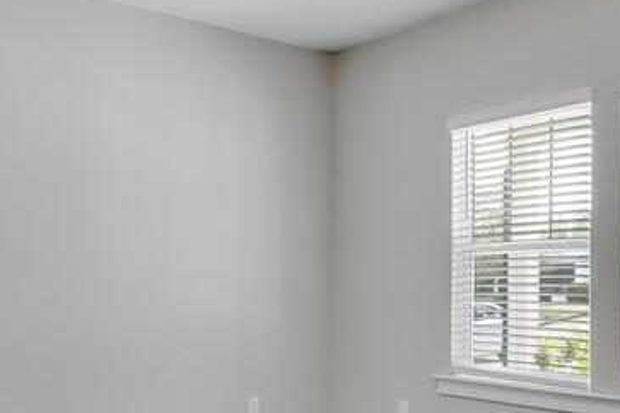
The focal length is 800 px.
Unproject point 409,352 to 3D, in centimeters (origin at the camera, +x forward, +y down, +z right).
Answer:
(475, 89, 60)

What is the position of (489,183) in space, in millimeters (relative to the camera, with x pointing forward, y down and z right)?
(4436, -116, 986)

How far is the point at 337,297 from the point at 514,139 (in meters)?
1.65

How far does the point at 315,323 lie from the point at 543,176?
6.02ft

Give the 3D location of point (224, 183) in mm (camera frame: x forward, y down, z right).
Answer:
(4847, -128, -518)

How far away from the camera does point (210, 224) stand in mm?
4761

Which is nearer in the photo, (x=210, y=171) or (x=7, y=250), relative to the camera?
(x=7, y=250)

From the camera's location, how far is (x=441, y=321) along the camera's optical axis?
4585 millimetres

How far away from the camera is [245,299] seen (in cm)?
488

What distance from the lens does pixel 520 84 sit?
4.23m

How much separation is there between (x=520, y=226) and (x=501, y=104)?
654mm

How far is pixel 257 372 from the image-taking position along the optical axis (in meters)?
4.87

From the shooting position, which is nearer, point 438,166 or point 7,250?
point 7,250

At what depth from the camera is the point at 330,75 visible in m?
5.47

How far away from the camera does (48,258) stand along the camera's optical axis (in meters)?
4.09

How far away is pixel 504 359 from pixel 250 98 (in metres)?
2.20

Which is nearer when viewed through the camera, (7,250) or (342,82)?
(7,250)

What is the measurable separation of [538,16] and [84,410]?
311 centimetres

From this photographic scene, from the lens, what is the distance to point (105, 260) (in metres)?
4.30

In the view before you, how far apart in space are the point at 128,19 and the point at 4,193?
1.22 meters

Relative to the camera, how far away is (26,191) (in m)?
4.05
